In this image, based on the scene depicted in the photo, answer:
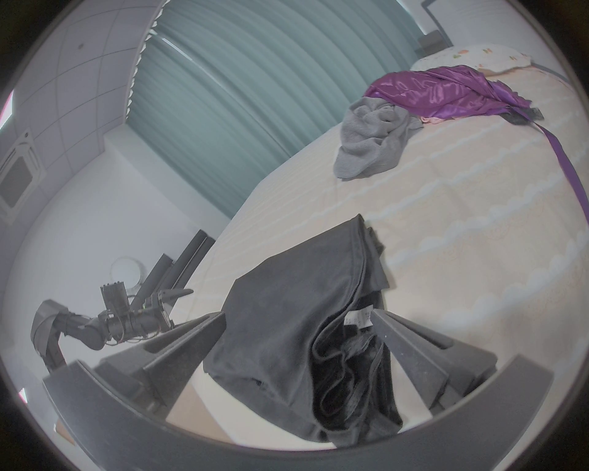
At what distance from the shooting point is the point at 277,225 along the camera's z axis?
1.428 feet

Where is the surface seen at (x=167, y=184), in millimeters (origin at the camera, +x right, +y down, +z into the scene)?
(-1970, -797, 1984)

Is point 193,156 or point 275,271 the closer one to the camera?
point 275,271

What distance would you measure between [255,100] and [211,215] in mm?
1865

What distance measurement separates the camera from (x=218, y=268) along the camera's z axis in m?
0.576

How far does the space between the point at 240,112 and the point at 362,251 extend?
71.96 inches

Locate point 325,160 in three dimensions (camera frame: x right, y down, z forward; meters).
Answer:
(0.113, -0.273, 0.540)

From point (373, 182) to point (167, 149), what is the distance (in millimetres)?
2843

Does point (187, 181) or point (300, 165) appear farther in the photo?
point (187, 181)

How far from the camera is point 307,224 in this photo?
324 mm

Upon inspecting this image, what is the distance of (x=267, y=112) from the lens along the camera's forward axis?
1.274 m

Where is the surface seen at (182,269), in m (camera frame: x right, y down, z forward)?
(-1.556, 0.478, 1.918)

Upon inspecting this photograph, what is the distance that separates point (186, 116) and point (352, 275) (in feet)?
7.770

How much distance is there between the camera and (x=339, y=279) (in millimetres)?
158

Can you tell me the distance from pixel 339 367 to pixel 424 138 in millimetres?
392

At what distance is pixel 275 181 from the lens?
987 millimetres

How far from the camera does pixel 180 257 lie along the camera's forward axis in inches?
76.76

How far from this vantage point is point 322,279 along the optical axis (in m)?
0.173

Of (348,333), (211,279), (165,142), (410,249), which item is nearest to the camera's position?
(348,333)

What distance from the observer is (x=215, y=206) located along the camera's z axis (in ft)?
8.279

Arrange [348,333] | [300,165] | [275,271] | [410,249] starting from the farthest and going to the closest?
[300,165], [275,271], [410,249], [348,333]

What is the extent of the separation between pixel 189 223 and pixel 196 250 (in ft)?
1.499

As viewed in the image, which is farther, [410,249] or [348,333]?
[410,249]
